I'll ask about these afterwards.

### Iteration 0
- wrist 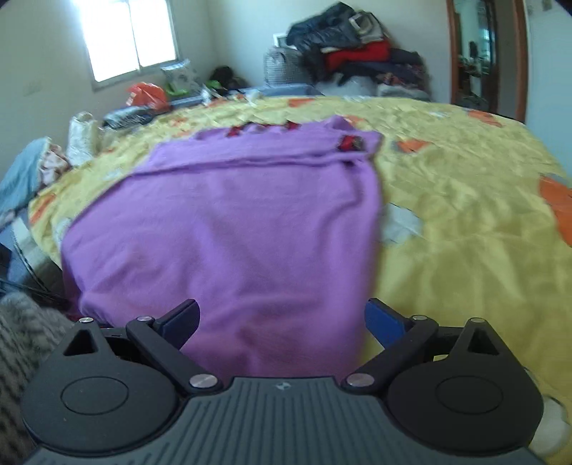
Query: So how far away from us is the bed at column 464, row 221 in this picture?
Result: About 21.3 cm.
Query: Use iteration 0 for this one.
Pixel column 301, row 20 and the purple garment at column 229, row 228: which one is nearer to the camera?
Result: The purple garment at column 229, row 228.
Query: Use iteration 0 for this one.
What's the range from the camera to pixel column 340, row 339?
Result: About 15.1 cm.

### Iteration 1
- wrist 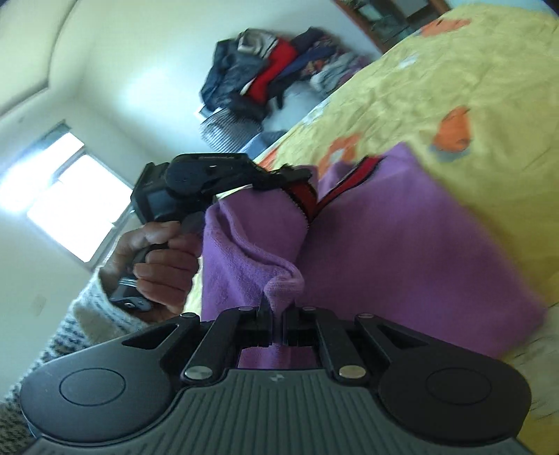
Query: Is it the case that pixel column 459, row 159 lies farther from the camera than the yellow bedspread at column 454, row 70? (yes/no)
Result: No.
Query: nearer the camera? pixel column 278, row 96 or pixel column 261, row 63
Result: Pixel column 261, row 63.
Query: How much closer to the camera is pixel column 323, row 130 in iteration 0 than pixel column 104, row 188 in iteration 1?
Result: 188.5 cm.
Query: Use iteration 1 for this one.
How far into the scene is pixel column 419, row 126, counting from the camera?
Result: About 27.4 cm.
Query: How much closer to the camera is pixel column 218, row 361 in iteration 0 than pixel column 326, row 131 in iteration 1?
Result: 36.2 cm.
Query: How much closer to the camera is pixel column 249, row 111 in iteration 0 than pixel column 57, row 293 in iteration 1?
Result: 82.9 cm.
